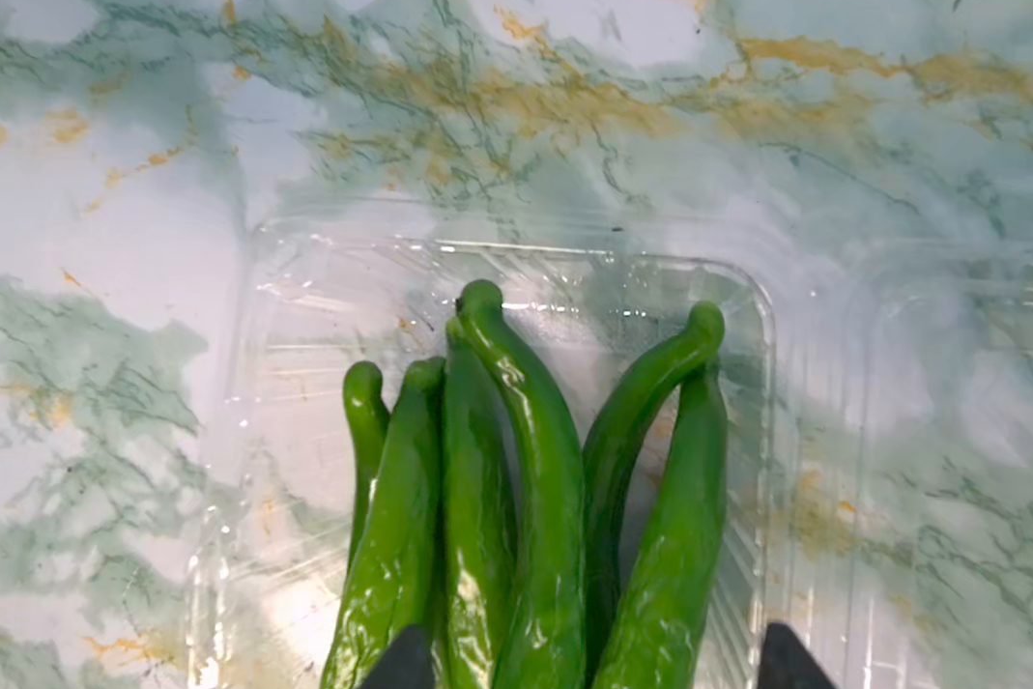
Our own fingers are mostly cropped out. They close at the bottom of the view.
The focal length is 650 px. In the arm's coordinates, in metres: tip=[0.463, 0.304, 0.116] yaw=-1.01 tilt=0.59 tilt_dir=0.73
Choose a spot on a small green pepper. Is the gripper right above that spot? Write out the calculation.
Small green pepper: at (672, 359)
Spot straight below the gripper: (607, 535)
Offset right in the image ≈ 0.017 m
Offset up in the image ≈ 0.044 m
Image right, in the arm's axes = (cos(yaw), sin(yaw)) = (cos(-1.01), sin(-1.01)) = (0.532, -0.847)
Image up, in the arm's axes = (-sin(yaw), cos(yaw)) = (0.847, 0.532)
Move = offset right × image right + offset up × image up = 0.017 × (0.532, -0.847) + 0.044 × (0.847, 0.532) = (0.046, 0.009) m
Goal = tip + move = (0.463, 0.304) + (0.046, 0.009) = (0.509, 0.313) m
Length of the move = √(0.046² + 0.009²) = 0.047 m
Lined up (within 0.02 m)? 0.047 ≥ 0.02, so no
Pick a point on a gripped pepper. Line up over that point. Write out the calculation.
Gripped pepper: at (388, 577)
Spot straight below the gripper: (607, 535)
Offset right in the image ≈ -0.053 m
Offset up in the image ≈ -0.007 m
Image right, in the arm's axes = (cos(yaw), sin(yaw)) = (cos(-1.01), sin(-1.01)) = (0.532, -0.847)
Image up, in the arm's axes = (-sin(yaw), cos(yaw)) = (0.847, 0.532)
Move = offset right × image right + offset up × image up = -0.053 × (0.532, -0.847) + (-0.007) × (0.847, 0.532) = (-0.034, 0.041) m
Goal = tip + move = (0.463, 0.304) + (-0.034, 0.041) = (0.429, 0.345) m
Length of the move = √((-0.034)² + 0.041²) = 0.053 m
Lined up to begin with (within 0.02 m)? 0.053 ≥ 0.02, so no
